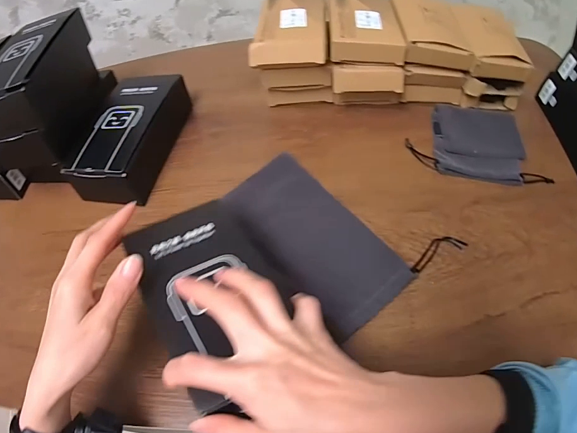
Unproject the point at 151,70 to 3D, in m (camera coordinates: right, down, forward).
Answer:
(-0.237, -0.255, 0.611)

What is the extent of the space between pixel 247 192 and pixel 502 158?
1.040 ft

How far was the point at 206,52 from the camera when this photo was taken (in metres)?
0.630

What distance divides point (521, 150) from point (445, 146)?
11.0cm

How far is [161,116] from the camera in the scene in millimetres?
449

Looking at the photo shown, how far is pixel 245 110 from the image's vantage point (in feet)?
1.707

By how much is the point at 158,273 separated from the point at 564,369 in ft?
1.076

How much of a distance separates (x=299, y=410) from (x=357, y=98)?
42.2 cm

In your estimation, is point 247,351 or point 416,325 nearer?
point 247,351

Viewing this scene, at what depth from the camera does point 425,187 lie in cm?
41.7

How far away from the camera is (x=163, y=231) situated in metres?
0.317

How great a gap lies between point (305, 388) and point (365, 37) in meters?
0.387

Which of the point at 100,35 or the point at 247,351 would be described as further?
the point at 100,35

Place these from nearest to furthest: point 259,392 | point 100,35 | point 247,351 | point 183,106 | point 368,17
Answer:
point 259,392
point 247,351
point 368,17
point 183,106
point 100,35

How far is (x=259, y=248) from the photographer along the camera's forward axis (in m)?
0.327

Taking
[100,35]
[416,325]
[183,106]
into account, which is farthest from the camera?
[100,35]

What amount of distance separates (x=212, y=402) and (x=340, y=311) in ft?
0.522

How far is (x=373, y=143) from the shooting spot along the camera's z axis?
46.2cm

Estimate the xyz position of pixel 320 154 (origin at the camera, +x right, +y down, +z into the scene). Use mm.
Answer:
(39, -75, 459)

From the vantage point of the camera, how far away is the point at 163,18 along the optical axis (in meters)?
1.373

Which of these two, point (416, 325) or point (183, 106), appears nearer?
point (416, 325)

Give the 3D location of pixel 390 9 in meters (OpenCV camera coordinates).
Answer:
(0.135, -0.278, 0.451)

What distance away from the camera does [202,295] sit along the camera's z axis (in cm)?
23.2
